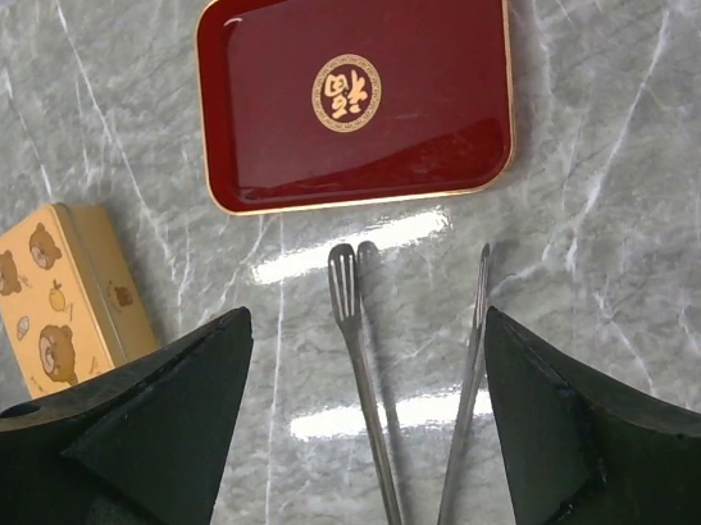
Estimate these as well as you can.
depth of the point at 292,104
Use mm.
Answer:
389 mm.
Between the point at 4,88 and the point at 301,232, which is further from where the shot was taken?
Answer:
The point at 4,88.
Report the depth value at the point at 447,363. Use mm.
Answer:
357 mm.
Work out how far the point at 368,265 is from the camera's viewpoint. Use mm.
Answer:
377 mm.
